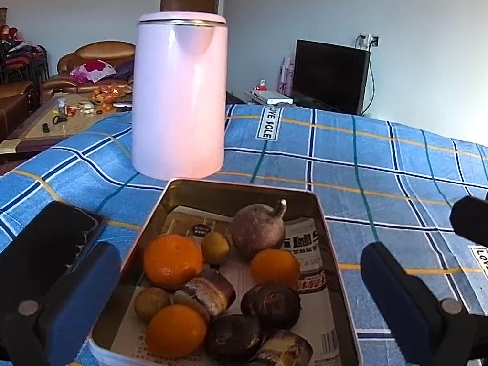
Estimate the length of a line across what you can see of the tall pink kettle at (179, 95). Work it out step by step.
Real size ~ 12.2 cm
Opposite edges: (132, 94), (224, 97)
Size in pixels = sqrt((224 - 132)**2 + (97 - 94)**2) = 92 px
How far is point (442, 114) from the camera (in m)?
1.264
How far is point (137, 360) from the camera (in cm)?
11.2
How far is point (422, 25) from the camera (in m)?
1.272
